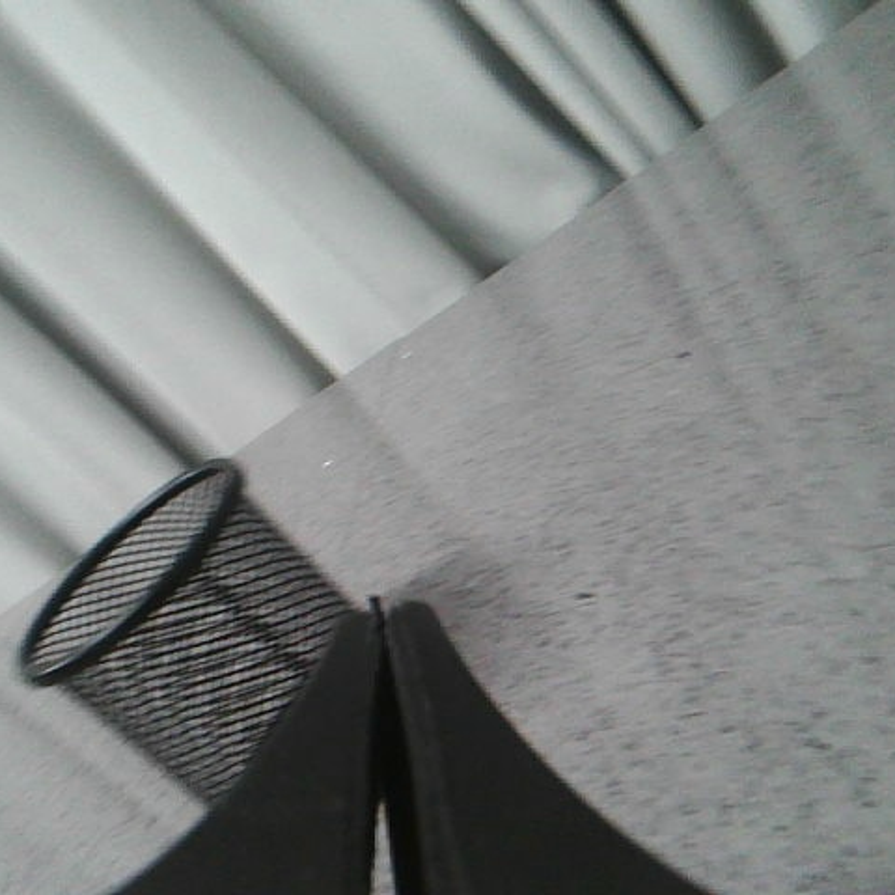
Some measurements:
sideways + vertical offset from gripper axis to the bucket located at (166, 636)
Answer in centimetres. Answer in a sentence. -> To line the gripper up with the bucket located at (166, 636) in its own frame, it should move 5.7 cm left and 6.5 cm down.
